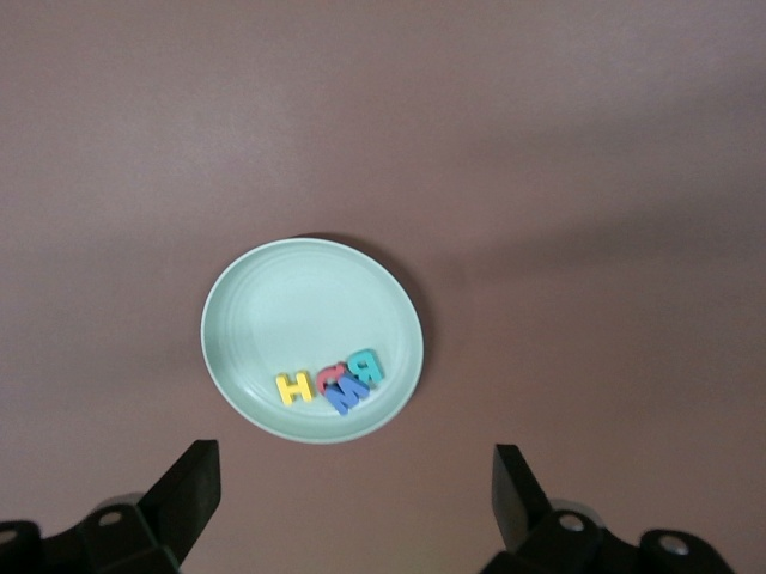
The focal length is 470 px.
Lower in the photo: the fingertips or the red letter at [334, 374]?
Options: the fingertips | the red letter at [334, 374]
the fingertips
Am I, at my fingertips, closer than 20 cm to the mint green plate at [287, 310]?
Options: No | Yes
No
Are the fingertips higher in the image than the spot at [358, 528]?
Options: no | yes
yes
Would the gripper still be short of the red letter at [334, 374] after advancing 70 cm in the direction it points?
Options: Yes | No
No
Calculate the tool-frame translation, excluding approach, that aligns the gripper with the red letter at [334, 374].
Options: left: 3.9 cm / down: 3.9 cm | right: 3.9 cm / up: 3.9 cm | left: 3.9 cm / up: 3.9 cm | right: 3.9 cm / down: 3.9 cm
left: 3.9 cm / down: 3.9 cm
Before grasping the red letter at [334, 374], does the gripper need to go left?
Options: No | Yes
Yes
